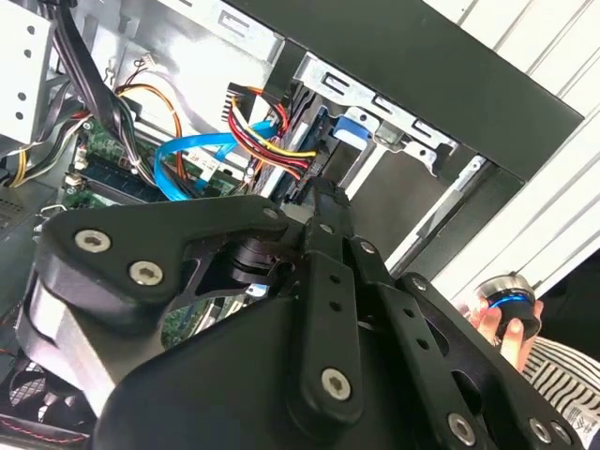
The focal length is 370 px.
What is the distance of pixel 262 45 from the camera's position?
149 mm

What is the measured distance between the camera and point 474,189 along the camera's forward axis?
7.10 inches

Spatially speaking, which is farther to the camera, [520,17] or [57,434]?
[57,434]

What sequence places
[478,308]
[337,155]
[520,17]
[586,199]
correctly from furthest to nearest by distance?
[478,308]
[586,199]
[520,17]
[337,155]

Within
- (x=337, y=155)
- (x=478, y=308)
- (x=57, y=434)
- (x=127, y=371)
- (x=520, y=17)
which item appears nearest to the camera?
(x=127, y=371)

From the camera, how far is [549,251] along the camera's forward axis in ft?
1.382

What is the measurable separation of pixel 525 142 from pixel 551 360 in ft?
2.239

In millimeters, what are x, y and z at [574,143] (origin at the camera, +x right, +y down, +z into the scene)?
(264, -76, 352)

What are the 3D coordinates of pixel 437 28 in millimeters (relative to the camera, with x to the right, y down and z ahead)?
(53, -75, 142)

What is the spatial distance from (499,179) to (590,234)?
0.328 metres

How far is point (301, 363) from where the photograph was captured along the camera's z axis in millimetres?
64

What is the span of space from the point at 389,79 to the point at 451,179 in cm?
6.0

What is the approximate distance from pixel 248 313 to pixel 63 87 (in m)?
0.231

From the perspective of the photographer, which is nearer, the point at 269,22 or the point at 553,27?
the point at 269,22

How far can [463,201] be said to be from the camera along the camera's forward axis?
0.602ft

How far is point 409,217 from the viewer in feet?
0.803

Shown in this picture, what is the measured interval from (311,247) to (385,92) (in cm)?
8.5

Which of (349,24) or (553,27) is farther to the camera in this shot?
(553,27)

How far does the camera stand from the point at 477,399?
0.094 meters

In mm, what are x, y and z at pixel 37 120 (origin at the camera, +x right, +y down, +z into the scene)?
(-125, -49, 177)

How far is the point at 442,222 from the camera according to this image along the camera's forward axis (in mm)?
192

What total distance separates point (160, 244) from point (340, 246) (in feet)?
0.188

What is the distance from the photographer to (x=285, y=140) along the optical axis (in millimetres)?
221
